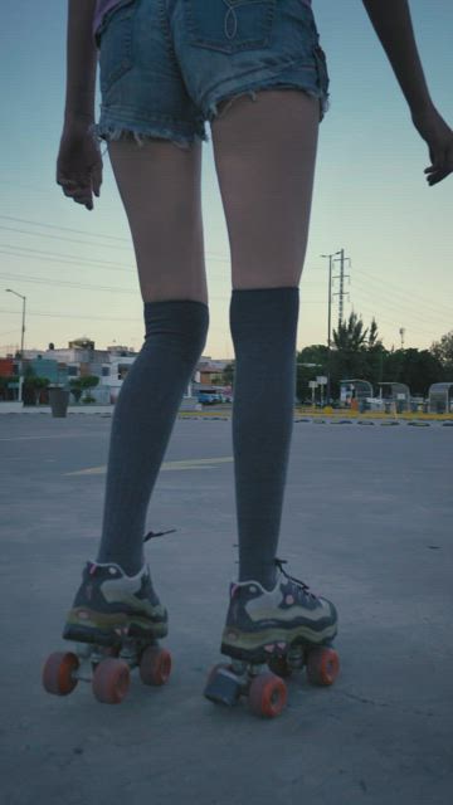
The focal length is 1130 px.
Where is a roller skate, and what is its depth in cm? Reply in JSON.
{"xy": [111, 634], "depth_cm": 154.3}
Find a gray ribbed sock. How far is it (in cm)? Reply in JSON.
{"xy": [263, 420], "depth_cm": 160.8}
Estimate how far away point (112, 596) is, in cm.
156.3
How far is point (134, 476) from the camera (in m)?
1.641
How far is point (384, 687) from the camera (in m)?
1.537
